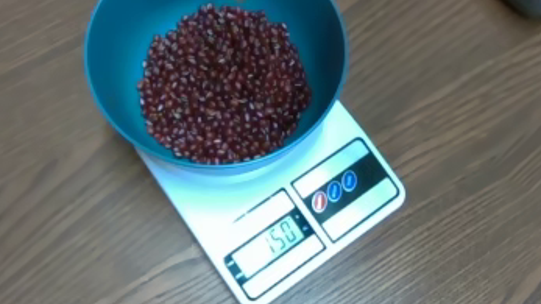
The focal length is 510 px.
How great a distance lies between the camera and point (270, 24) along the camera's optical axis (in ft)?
1.298

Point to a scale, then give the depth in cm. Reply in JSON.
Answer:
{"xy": [200, 215], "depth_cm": 37.2}

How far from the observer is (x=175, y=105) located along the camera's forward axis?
0.370 metres

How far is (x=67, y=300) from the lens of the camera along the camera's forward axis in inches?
14.48

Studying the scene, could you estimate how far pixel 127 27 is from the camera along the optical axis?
1.197 ft

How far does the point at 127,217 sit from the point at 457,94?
0.294 metres

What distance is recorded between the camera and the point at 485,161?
41.5 centimetres

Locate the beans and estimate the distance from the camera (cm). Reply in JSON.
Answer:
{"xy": [223, 83], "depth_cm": 37.2}

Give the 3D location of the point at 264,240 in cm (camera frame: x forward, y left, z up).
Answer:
(36.8, 0.4, -6.5)

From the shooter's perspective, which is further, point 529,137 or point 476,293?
point 529,137

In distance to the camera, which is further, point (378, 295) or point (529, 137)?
point (529, 137)

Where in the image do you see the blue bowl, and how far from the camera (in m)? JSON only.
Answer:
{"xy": [111, 69], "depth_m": 0.350}

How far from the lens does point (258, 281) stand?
14.15 inches

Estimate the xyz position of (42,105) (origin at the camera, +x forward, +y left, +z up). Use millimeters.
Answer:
(424, 186, 38)

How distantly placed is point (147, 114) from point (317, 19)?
0.458 ft

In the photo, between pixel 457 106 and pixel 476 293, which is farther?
pixel 457 106

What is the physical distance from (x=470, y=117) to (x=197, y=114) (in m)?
0.232

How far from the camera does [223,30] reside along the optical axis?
387mm

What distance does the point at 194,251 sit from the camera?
0.382 meters
